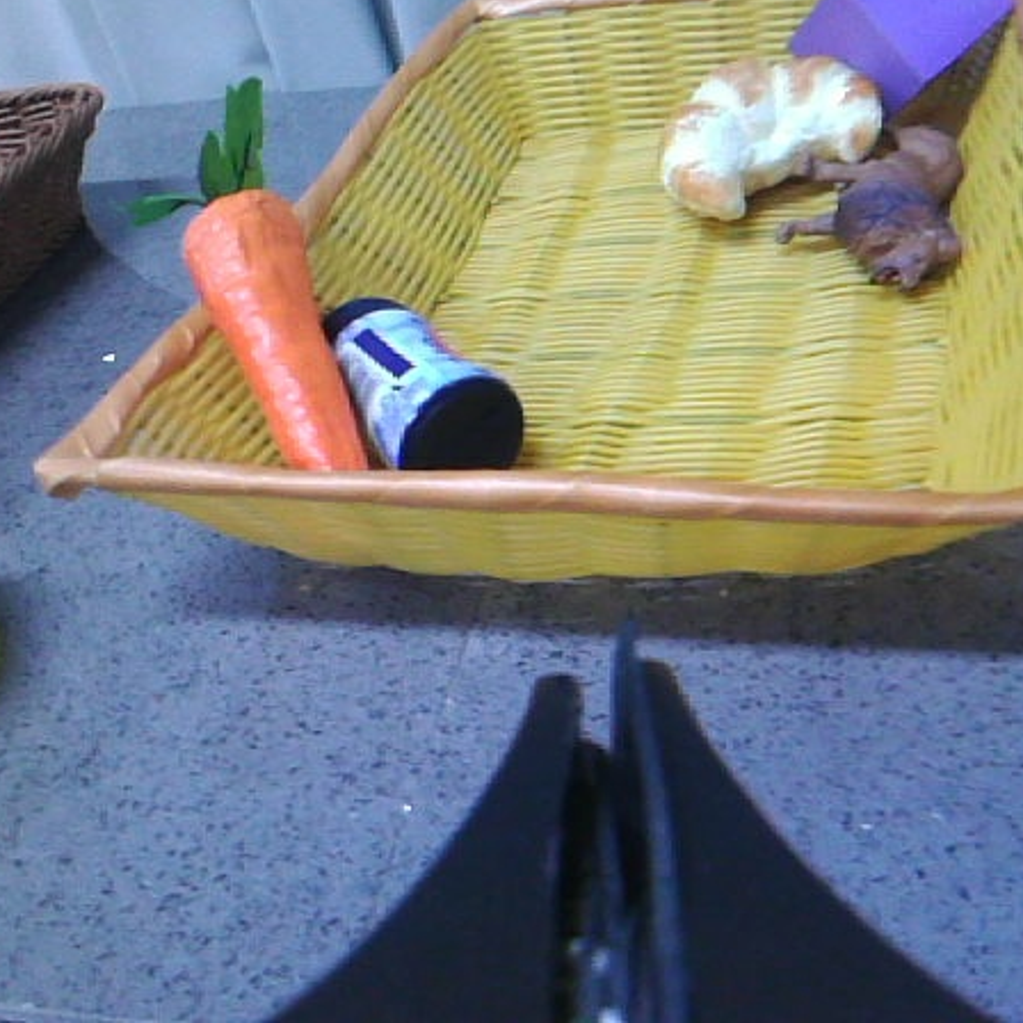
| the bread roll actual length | 3.7 inches |
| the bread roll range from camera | 19.3 inches |
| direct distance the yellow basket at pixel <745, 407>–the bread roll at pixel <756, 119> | 6.2 inches |
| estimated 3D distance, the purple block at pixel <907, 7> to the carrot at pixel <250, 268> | 11.6 inches |
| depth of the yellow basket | 15.8 inches |
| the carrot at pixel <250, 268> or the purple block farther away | The purple block |
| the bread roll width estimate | 2.2 inches |
